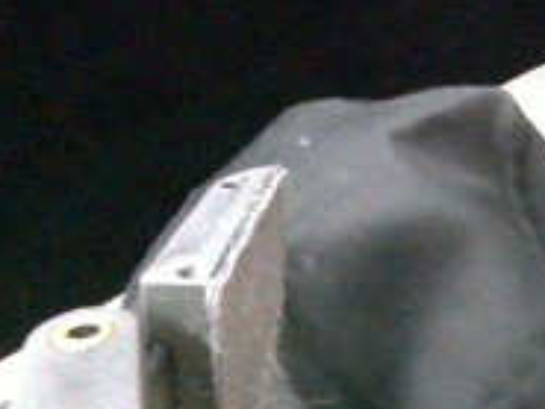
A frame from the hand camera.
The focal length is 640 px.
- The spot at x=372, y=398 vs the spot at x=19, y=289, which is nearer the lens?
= spot at x=372, y=398
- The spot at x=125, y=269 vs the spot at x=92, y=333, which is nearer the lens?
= spot at x=92, y=333
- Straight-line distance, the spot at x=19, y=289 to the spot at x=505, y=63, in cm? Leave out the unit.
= 109
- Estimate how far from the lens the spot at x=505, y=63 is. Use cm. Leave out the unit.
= 138
